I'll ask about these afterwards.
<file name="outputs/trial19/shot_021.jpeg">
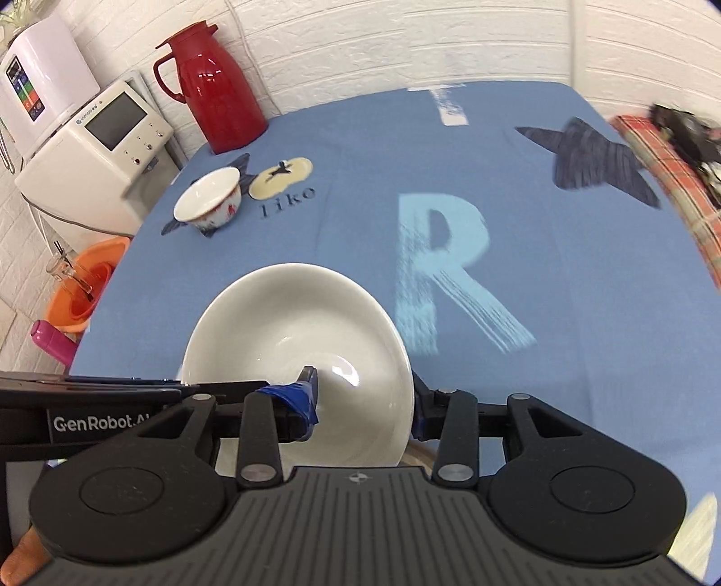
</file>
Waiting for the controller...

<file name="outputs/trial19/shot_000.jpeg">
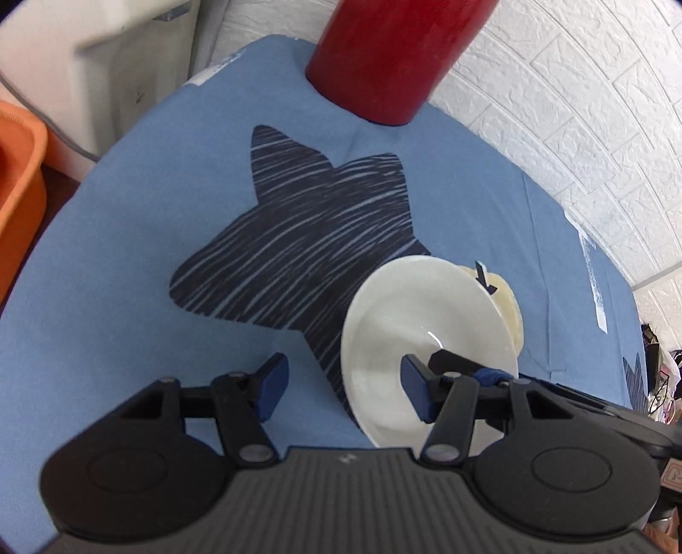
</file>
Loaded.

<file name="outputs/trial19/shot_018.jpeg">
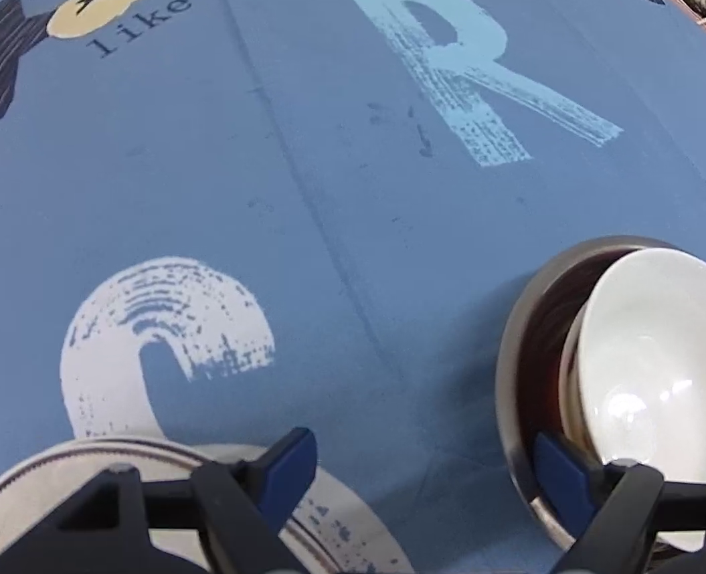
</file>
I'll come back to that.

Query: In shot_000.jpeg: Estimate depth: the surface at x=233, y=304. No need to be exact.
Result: Roughly 165 millimeters
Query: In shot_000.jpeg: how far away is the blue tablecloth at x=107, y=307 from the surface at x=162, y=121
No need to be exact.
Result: Roughly 148 millimeters
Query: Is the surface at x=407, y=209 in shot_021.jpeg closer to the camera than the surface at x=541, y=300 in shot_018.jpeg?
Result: No
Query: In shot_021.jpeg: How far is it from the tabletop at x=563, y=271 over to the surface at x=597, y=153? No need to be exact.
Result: Roughly 238 millimeters
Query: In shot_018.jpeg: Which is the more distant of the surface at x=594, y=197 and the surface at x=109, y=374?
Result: The surface at x=594, y=197
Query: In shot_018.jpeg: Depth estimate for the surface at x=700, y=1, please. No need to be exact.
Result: Roughly 586 millimeters
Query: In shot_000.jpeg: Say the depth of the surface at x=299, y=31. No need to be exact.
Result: Roughly 309 millimeters
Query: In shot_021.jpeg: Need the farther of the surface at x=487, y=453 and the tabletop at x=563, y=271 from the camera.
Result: The tabletop at x=563, y=271
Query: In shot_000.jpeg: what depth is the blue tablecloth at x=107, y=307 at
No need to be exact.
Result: Roughly 132 millimeters
